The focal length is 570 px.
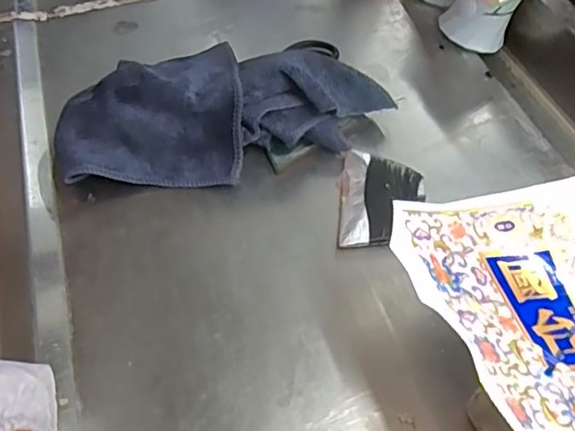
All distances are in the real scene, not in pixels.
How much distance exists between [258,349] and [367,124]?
8.48 inches

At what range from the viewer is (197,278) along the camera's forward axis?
0.384m

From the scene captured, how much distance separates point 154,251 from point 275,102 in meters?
0.142

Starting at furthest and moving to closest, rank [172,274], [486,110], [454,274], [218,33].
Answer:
[218,33]
[486,110]
[172,274]
[454,274]

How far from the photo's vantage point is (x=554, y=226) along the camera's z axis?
33.4 cm

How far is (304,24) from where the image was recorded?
0.569 meters

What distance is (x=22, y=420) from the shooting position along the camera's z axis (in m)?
0.269

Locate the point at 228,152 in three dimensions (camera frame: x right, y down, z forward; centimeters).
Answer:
(-4.4, -4.7, 42.4)

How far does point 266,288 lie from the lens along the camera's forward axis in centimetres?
38.2

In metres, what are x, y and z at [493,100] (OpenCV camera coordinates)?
(0.172, -0.097, 0.492)

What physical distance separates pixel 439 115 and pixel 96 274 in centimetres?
31.3

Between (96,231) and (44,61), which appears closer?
(96,231)

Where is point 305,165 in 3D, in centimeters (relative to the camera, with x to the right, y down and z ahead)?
(1.4, -3.9, 44.7)

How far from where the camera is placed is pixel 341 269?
0.394 meters

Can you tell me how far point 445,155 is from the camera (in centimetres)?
45.6

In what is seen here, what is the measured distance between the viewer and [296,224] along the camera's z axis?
1.354 ft

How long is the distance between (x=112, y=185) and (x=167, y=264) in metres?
0.083

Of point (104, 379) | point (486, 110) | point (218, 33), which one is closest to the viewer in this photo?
point (104, 379)

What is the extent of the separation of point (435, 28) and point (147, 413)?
0.417m

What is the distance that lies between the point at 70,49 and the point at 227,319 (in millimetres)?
326

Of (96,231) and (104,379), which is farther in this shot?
(96,231)

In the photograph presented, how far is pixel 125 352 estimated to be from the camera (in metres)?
0.354
